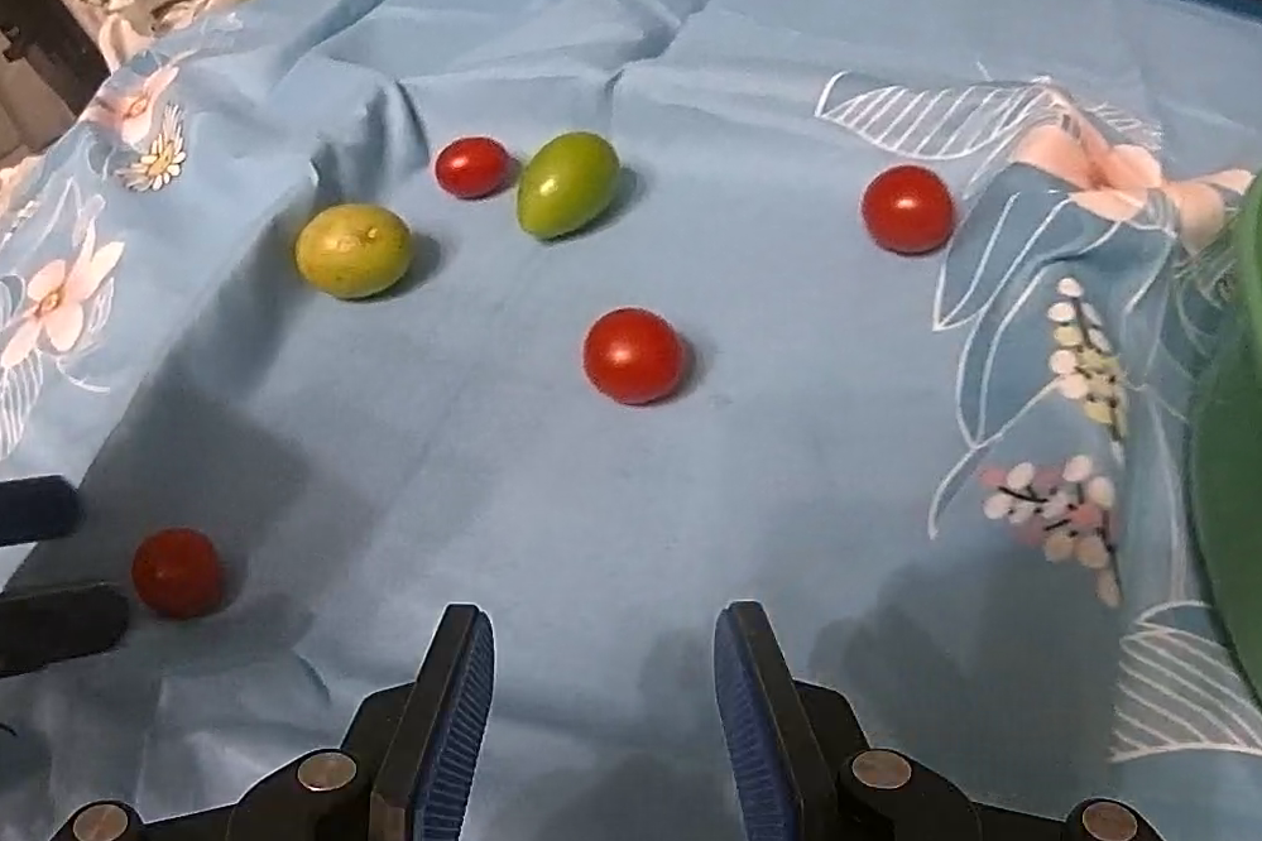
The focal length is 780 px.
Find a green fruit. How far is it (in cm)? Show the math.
Pixel: (567, 183)
Opposite edges: (534, 154), (597, 217)
Apparent span = sqrt((597 - 534)**2 + (217 - 154)**2) = 89 px
Actual span ~ 3.3 cm
Depth = focal length * actual span / apparent span = 780 * 3.3 / 89 = 28.9 cm
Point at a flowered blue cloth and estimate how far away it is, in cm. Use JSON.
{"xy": [932, 456], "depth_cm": 20.3}
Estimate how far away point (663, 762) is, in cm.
16.2
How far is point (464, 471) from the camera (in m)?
0.23
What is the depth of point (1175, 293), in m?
0.21
